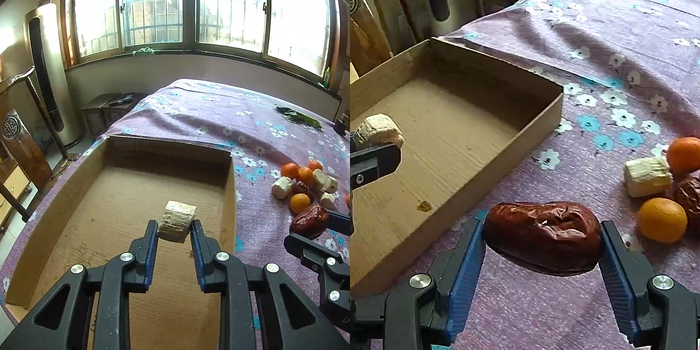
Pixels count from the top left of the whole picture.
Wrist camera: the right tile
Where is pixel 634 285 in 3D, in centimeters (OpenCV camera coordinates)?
(3.1, 3.3, 7.6)

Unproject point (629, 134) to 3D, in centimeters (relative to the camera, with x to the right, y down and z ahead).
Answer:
(9.4, -3.6, 24.6)

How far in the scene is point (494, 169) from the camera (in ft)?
0.671

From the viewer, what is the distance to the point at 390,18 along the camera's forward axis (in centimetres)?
164.4

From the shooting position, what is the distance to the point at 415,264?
0.189m

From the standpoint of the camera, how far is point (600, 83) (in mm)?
294

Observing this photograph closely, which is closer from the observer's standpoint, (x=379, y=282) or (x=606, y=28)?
(x=379, y=282)

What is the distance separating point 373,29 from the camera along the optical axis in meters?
0.668

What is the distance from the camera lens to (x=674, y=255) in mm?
173

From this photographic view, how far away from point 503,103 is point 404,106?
0.114 m

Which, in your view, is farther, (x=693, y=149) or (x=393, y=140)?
(x=693, y=149)

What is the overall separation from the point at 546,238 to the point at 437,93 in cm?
24.9

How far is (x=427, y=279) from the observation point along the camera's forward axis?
7.9 centimetres

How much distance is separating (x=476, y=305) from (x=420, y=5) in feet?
6.881

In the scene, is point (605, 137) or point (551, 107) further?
point (605, 137)

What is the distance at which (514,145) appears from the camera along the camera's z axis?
0.208 metres

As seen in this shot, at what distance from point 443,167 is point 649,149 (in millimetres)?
179
